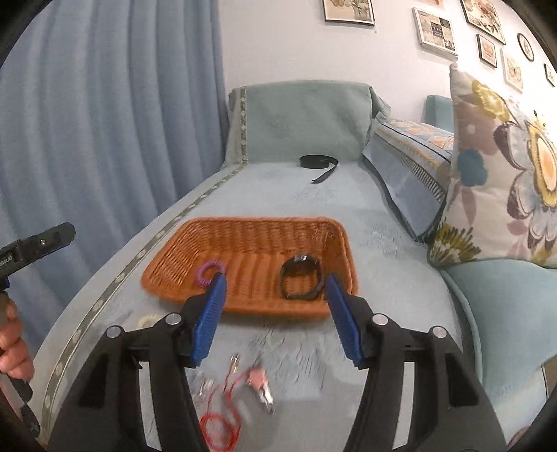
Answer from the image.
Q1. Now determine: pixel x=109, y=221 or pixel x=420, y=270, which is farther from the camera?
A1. pixel x=109, y=221

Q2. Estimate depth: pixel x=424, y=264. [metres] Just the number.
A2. 0.341

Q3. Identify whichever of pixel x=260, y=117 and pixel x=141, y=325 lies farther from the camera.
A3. pixel x=260, y=117

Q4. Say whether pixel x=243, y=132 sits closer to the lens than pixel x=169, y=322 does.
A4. No.

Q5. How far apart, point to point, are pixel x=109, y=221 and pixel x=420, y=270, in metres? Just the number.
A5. 0.777

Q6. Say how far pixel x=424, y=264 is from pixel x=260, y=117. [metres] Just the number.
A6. 1.023

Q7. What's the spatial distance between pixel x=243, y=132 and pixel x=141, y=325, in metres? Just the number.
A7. 1.050

